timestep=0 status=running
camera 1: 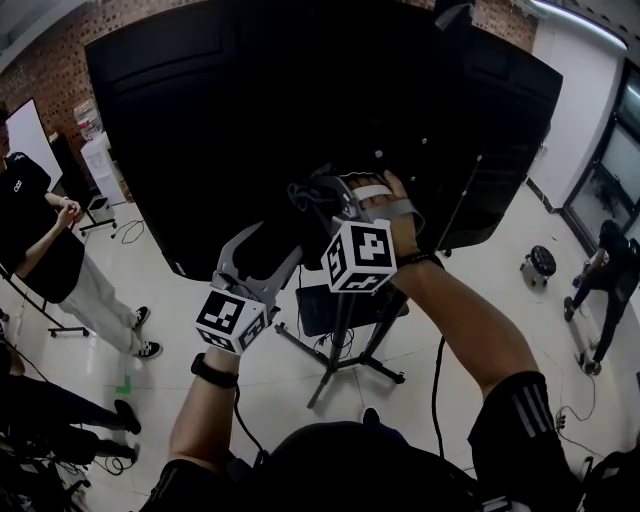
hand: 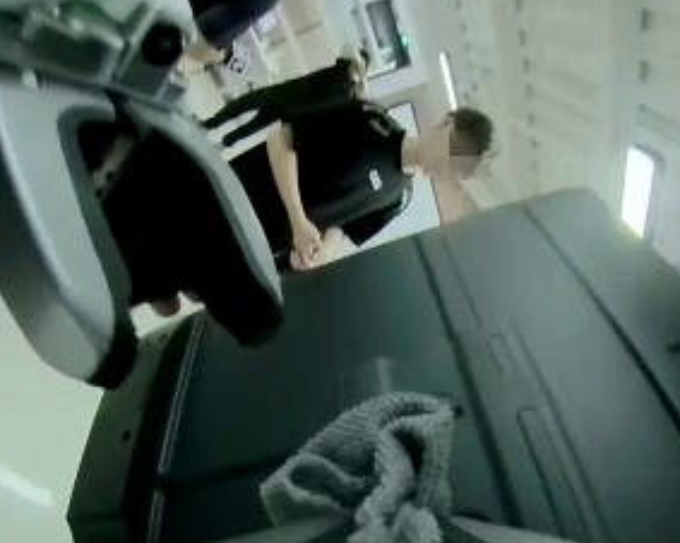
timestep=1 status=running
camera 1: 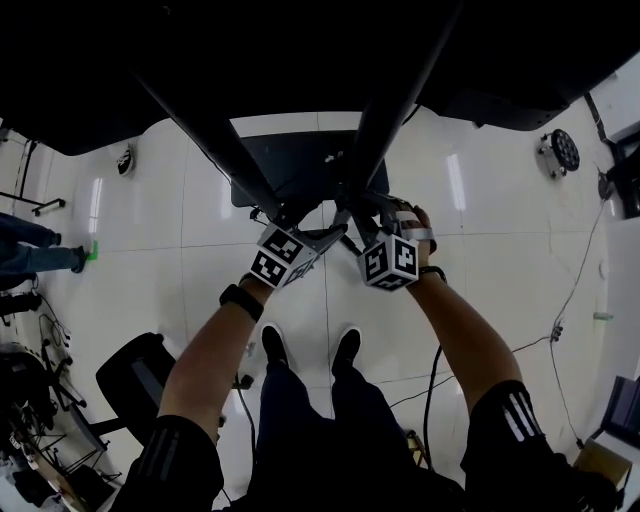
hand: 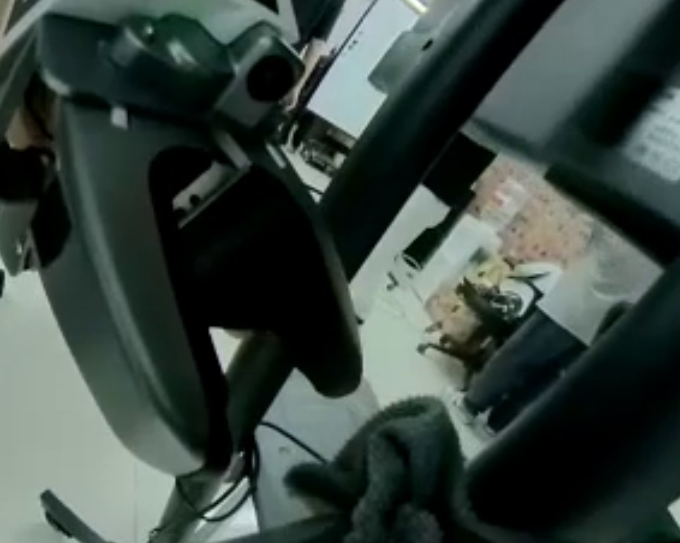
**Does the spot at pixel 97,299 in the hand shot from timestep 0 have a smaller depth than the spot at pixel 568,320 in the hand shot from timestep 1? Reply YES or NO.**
YES.

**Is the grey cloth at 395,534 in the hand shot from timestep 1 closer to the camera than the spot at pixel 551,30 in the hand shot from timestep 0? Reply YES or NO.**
YES.

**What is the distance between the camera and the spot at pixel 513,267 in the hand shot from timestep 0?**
351 millimetres.

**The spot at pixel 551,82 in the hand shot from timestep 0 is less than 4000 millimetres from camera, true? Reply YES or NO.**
YES.

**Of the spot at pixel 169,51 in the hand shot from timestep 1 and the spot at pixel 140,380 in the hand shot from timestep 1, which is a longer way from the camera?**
The spot at pixel 169,51 in the hand shot from timestep 1.

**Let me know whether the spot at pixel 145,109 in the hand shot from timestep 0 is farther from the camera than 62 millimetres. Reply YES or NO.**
YES.

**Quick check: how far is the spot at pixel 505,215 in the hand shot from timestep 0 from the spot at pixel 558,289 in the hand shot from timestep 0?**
148 millimetres.

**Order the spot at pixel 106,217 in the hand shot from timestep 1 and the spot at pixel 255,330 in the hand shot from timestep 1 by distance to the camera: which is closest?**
The spot at pixel 106,217 in the hand shot from timestep 1.

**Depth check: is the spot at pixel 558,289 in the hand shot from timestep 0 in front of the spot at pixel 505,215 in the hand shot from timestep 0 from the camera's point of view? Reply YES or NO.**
YES.

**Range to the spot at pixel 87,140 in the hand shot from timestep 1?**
78 millimetres.

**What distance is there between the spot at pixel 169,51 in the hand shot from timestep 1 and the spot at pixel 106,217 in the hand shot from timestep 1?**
54 millimetres.

